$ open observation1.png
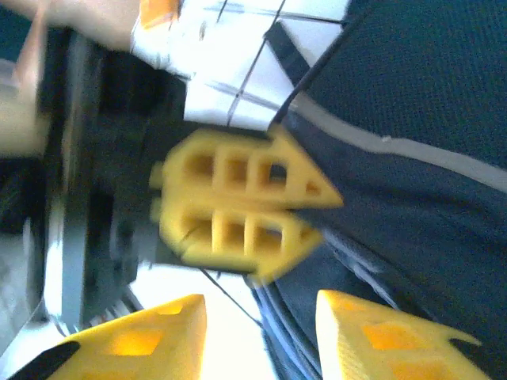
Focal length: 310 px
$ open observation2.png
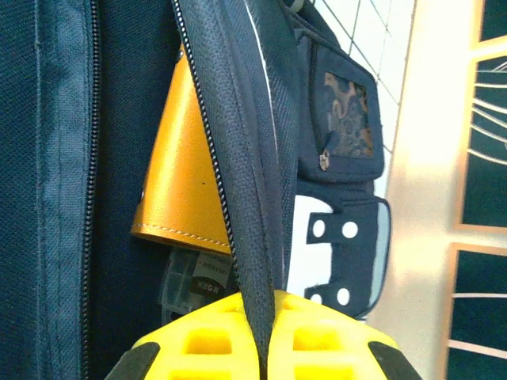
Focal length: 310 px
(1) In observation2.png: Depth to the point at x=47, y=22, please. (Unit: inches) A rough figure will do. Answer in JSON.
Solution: {"estimate_in": 4}
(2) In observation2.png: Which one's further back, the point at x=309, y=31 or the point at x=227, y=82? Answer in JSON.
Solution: {"estimate": "point at x=309, y=31"}
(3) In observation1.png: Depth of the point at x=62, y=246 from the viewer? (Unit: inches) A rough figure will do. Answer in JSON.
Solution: {"estimate_in": 4}
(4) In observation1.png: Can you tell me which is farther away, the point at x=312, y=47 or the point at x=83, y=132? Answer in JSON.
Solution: {"estimate": "point at x=312, y=47"}
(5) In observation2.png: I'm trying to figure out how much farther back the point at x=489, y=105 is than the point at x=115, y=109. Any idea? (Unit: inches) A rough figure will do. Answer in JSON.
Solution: {"estimate_in": 16}
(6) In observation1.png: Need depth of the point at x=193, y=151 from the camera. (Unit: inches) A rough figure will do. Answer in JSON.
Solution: {"estimate_in": 4}
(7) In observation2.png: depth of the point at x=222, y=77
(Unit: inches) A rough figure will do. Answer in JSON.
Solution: {"estimate_in": 3}
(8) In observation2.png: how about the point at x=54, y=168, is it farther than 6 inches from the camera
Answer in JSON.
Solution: {"estimate": false}
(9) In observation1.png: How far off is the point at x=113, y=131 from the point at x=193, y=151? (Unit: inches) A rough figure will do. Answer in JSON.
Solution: {"estimate_in": 1}
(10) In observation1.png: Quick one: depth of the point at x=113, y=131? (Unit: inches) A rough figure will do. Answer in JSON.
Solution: {"estimate_in": 4}
